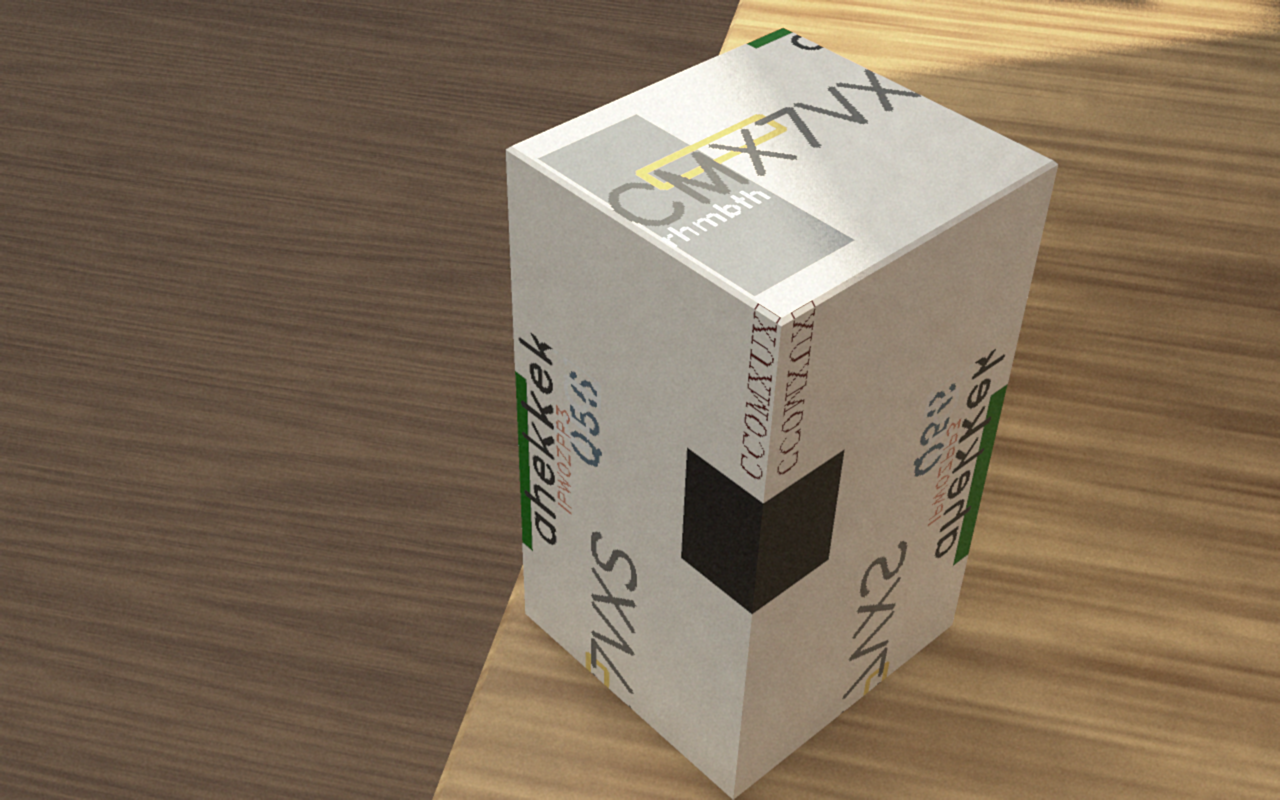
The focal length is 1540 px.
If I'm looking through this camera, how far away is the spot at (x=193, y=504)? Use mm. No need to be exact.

1434

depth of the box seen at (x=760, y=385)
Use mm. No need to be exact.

247

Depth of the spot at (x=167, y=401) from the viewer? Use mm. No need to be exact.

1544

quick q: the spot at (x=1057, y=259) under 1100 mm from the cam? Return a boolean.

True

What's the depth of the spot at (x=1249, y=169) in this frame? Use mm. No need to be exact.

508

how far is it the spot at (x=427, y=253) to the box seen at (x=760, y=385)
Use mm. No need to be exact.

1532

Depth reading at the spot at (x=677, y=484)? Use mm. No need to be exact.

279

